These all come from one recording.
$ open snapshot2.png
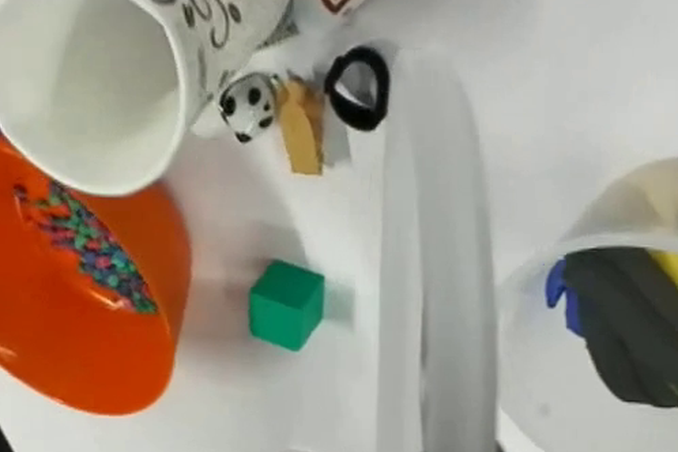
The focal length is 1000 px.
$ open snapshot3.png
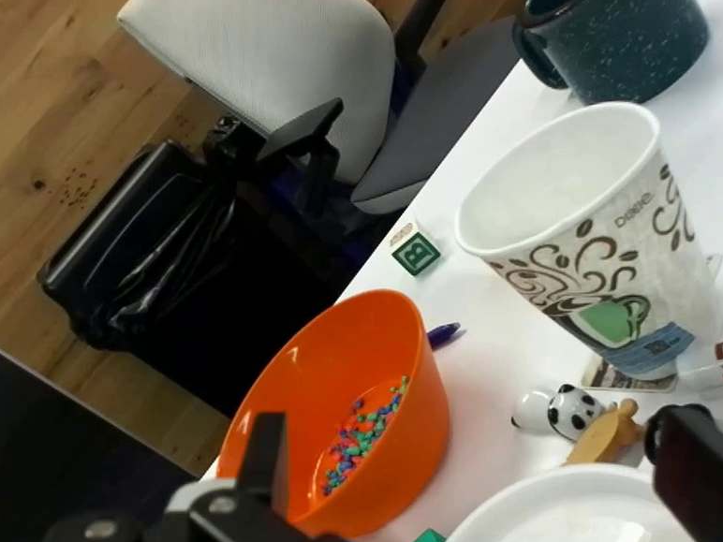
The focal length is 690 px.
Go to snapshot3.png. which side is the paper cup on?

right

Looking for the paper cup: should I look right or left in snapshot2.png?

left

